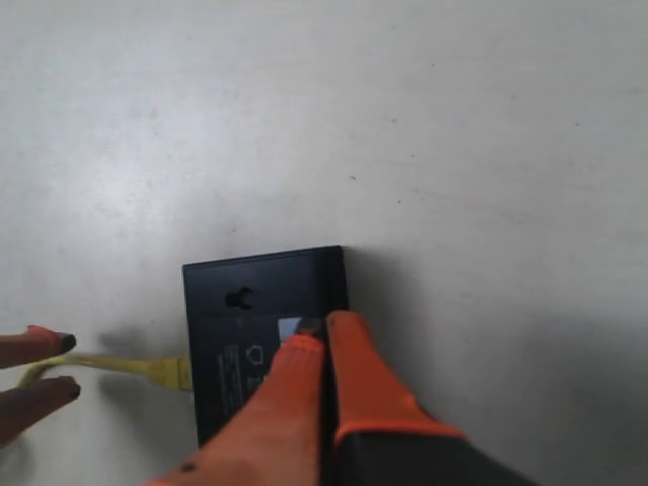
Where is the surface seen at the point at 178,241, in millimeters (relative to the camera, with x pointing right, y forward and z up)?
(-61, 210, -9)

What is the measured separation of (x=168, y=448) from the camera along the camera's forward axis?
20.4cm

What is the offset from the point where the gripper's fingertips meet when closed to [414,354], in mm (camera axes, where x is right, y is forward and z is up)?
(30, 54, -13)

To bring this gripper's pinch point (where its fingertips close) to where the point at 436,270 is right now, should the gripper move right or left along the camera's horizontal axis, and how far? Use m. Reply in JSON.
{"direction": "right", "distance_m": 0.038}

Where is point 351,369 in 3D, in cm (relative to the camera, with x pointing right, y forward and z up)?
(0.5, 9.1, -2.7)

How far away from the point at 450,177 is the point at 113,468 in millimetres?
184

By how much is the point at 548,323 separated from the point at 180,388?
136 mm

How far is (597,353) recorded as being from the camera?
0.496 ft

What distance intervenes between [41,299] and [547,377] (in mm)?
223

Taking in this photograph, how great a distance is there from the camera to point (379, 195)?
183mm

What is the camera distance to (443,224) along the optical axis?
0.173 m

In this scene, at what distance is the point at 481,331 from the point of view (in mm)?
165

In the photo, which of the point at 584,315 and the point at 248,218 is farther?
the point at 248,218

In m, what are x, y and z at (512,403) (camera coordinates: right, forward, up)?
(0.060, 0.159, -0.058)

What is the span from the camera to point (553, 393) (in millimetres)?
154

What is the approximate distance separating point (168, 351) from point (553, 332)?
0.480ft

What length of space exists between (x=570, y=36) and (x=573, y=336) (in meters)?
0.095

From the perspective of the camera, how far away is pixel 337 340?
10.2 centimetres

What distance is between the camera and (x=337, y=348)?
0.325 ft

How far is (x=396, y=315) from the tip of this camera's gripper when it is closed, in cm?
6.3

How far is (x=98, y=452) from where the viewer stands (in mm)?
219

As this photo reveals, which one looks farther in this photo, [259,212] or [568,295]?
[259,212]

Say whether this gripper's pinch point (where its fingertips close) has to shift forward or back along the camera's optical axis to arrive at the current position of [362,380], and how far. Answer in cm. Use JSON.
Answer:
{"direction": "back", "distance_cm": 3.3}

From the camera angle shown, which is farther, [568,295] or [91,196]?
[91,196]

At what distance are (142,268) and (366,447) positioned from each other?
0.169m
